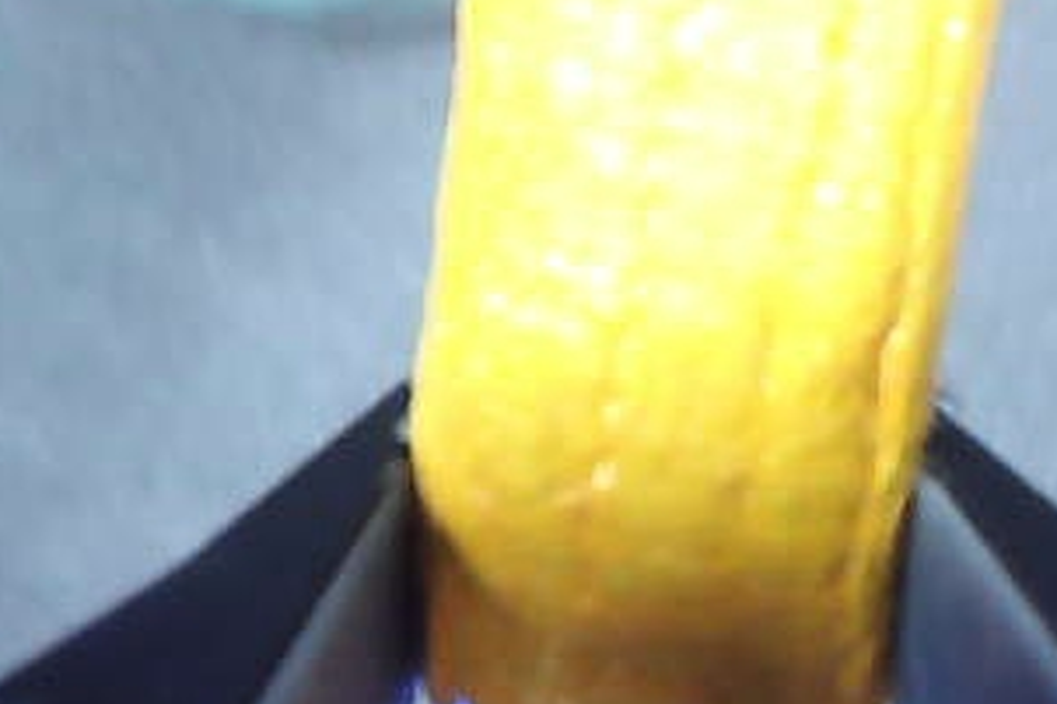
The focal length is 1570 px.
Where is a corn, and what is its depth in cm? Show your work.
Location: (736, 61)
Opposite edges: (460, 16), (986, 73)
Apparent span = √((986 - 460)² + (73 - 16)²) = 529 px
Physical span ≈ 4.4 cm
Depth = focal length · physical span / apparent span = 1570 · 4.4 / 529 = 13.1 cm
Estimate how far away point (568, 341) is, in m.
0.131
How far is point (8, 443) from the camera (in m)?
0.400
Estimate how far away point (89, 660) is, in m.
0.105
